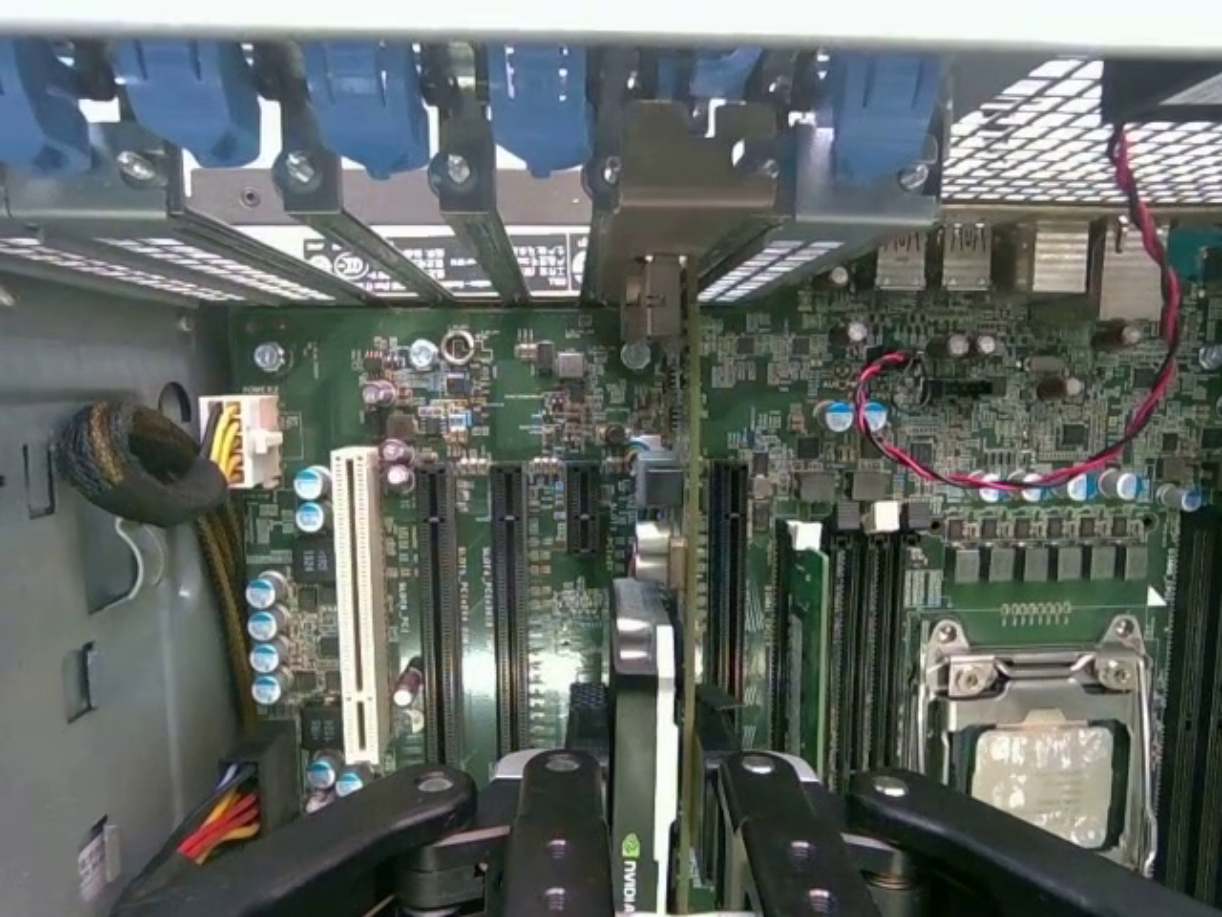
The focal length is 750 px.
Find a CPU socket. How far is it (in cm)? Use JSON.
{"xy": [1033, 730], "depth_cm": 22.1}
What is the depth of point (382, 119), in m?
0.085
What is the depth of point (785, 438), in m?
0.214
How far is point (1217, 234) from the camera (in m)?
0.206
